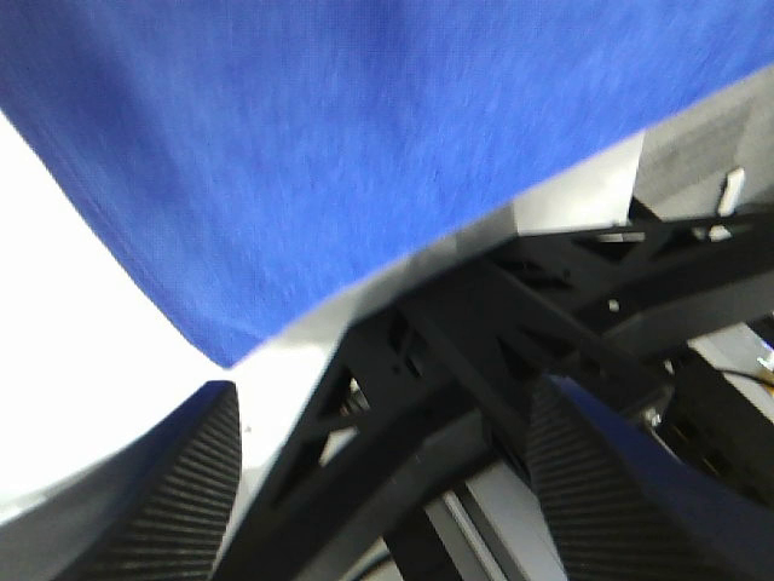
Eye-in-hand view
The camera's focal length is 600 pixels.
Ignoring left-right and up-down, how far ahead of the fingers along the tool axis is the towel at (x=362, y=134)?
Along the tool axis, the towel at (x=362, y=134) sits beyond the tool tip by 65 millimetres.
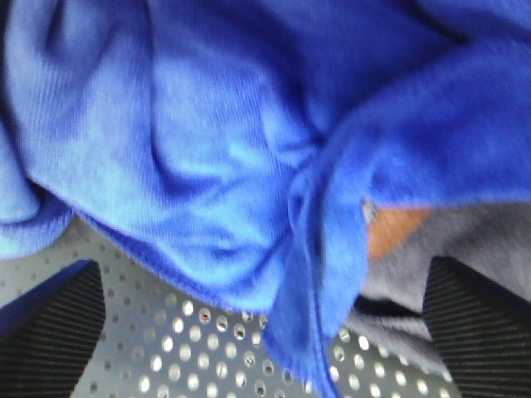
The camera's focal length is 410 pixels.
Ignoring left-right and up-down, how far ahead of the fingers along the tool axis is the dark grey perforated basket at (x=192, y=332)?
Along the tool axis, the dark grey perforated basket at (x=192, y=332) sits beyond the tool tip by 70 millimetres.
